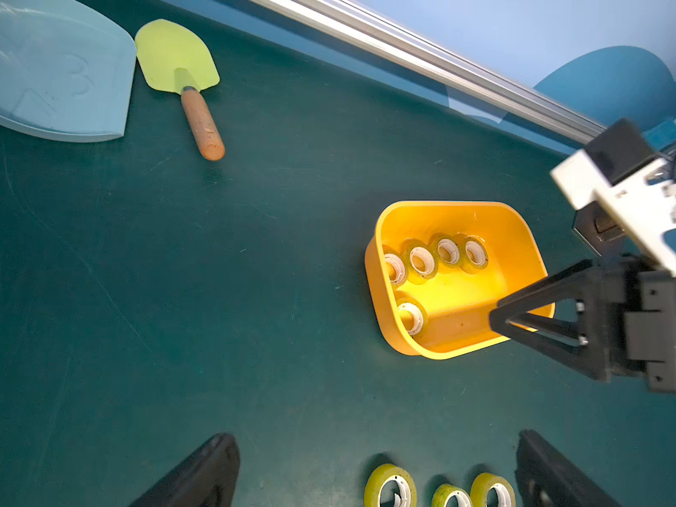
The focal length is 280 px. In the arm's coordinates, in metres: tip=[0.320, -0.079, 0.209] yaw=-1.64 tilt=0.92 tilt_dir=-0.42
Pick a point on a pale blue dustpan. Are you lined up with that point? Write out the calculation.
Pale blue dustpan: pixel (51, 70)
Going straight down, the gripper lands at: (291, 405)
Gap right in the picture ≈ -0.242 m
Gap up in the picture ≈ 0.270 m
Picture right, in the arm's axes = (cos(yaw), sin(yaw)) = (cos(-1.64), sin(-1.64)) = (-0.069, -0.998)
Picture up, in the arm's axes = (-sin(yaw), cos(yaw)) = (0.998, -0.069)
Move = gap right × picture right + gap up × picture up = -0.242 × (-0.069, -0.998) + 0.270 × (0.998, -0.069) = (0.286, 0.223) m
Goal = tip + move = (0.320, -0.079) + (0.286, 0.223) = (0.606, 0.144) m
Length of the move = √(0.286² + 0.223²) = 0.363 m
Lined up (within 0.02 m)? 0.363 ≥ 0.02, so no
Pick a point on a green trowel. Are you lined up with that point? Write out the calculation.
Green trowel: pixel (176, 56)
Going straight down, the gripper lands at: (291, 405)
Gap right in the picture ≈ -0.158 m
Gap up in the picture ≈ 0.333 m
Picture right, in the arm's axes = (cos(yaw), sin(yaw)) = (cos(-1.64), sin(-1.64)) = (-0.069, -0.998)
Picture up, in the arm's axes = (-sin(yaw), cos(yaw)) = (0.998, -0.069)
Move = gap right × picture right + gap up × picture up = -0.158 × (-0.069, -0.998) + 0.333 × (0.998, -0.069) = (0.343, 0.135) m
Goal = tip + move = (0.320, -0.079) + (0.343, 0.135) = (0.663, 0.056) m
Length of the move = √(0.343² + 0.135²) = 0.369 m
Lined up (within 0.02 m)? 0.369 ≥ 0.02, so no
